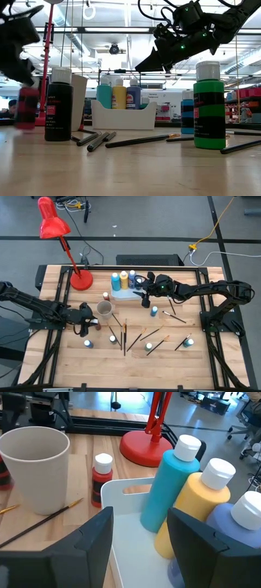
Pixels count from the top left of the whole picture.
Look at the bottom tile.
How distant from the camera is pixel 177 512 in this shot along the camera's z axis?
9.6cm

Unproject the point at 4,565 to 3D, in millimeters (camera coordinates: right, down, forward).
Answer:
(-25, 15, 34)

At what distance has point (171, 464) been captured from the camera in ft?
0.716

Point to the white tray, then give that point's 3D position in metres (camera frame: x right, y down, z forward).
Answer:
(128, 528), at (-0.003, 0.066, 0.301)

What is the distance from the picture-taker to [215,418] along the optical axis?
11.547 feet

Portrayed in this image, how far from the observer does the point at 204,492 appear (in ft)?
0.614

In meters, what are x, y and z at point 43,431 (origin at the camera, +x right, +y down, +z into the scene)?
(-0.128, -0.086, 0.257)

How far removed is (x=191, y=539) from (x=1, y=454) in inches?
8.78

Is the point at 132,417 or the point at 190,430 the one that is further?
the point at 190,430

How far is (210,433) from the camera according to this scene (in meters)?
2.929

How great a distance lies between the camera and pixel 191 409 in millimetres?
3705

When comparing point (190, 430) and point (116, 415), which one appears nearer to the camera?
point (116, 415)

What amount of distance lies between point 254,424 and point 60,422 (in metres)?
3.024

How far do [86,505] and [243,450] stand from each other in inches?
109.97

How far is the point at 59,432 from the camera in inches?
9.92

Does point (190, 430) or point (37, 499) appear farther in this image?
point (190, 430)

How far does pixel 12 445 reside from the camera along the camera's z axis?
23.6 cm

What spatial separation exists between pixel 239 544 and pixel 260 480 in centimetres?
251.2
